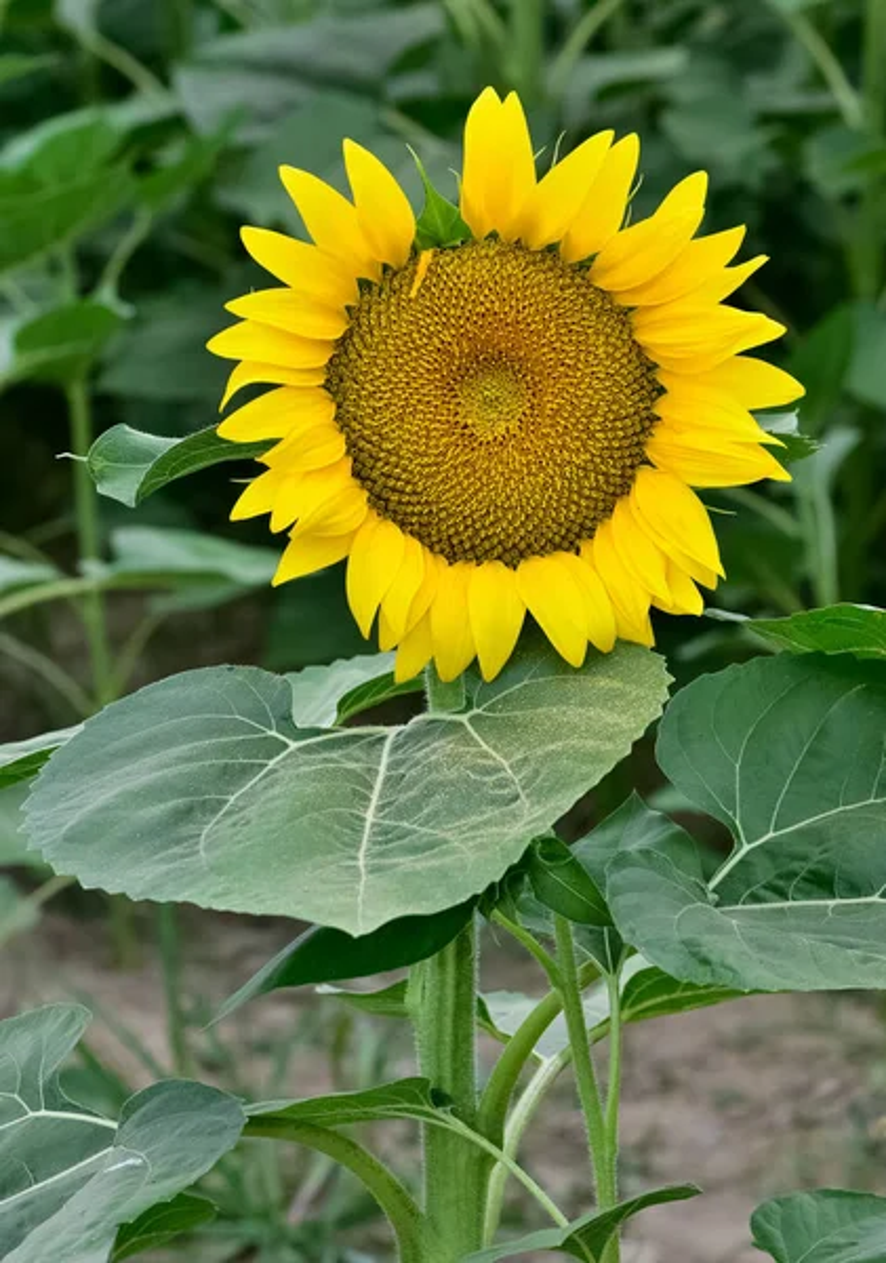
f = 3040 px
In reality, the flower disc is 10.2 cm wide.
The distance between the lens and the yellow petal at pixel [495, 165] is 91.5 cm.
The depth of the large green leaf at pixel [331, 790] is 89.5 cm.
In the real scene, the sunflower stem at pixel [459, 1085] and the yellow petal at pixel [495, 165] are separated by 29.1 cm, point to point.
From the image, the width of the yellow petal at pixel [495, 165] is estimated at 2.1 cm.
